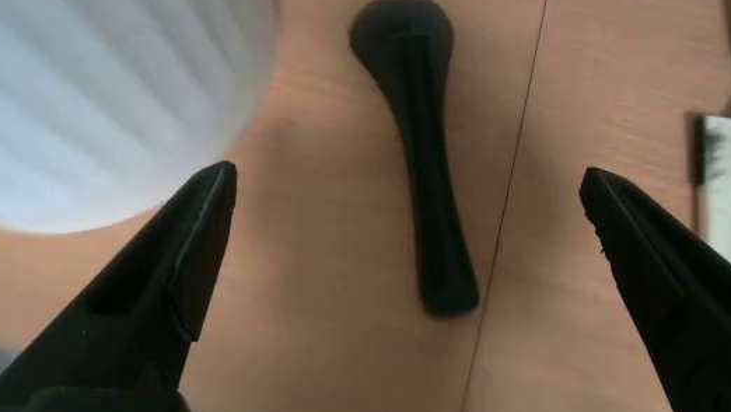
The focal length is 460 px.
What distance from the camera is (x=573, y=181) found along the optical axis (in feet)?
0.653

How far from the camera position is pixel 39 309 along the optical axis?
19.1 cm

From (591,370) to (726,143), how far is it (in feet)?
0.389

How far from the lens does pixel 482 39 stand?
0.759 ft

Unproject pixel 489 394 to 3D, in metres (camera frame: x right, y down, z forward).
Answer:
(0.047, 0.071, 0.175)

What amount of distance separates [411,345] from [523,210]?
0.244 feet

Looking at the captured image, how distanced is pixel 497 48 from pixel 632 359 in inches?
6.10

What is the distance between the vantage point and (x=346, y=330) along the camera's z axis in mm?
185

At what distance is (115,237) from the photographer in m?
0.199

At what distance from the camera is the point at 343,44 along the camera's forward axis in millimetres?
229

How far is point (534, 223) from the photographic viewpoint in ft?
0.638

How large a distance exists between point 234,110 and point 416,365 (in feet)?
0.432

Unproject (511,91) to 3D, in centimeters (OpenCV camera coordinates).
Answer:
(7.2, -5.6, 22.0)

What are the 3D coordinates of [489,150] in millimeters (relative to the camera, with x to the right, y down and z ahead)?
(57, -26, 210)

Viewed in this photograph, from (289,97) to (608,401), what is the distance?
18.7 centimetres

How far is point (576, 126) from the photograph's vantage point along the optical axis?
0.209 meters

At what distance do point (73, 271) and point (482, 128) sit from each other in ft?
0.620

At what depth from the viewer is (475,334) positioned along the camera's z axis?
0.182 m
